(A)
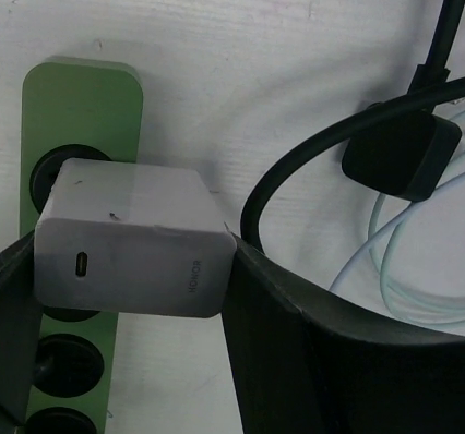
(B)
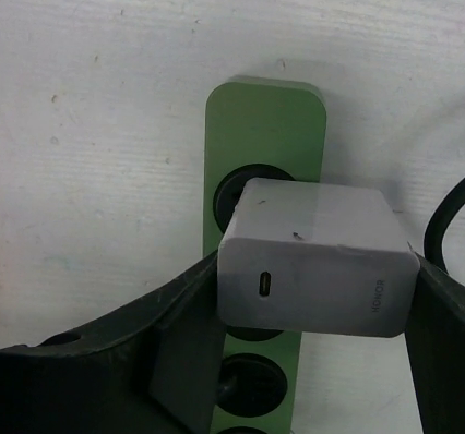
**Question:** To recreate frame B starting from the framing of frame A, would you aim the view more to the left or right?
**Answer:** Left

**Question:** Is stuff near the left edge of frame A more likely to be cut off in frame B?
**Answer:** No

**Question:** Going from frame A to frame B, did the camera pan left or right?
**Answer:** Left

